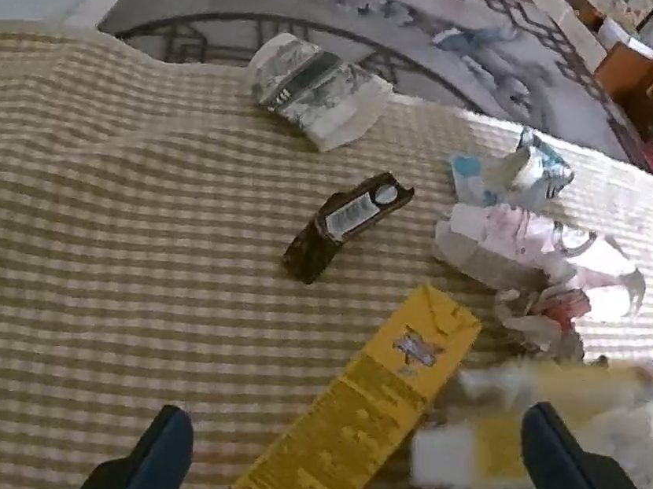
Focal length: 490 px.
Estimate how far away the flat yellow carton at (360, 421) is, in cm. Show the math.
Actual span ≈ 3.6 cm
Endpoints: (325, 390), (394, 452)
Span in pixels = √((394 - 325)² + (452 - 390)²) = 93 px
Depth = focal length · actual span / span in pixels = 490 · 3.6 / 93 = 19.0 cm
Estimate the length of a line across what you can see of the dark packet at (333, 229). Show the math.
Actual span ≈ 8.0 cm
Endpoints: (285, 270), (395, 177)
Span in pixels = √((395 - 285)² + (270 - 177)²) = 144 px
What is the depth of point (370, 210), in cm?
25.3
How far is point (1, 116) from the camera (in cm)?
22.0
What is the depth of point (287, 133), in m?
0.32
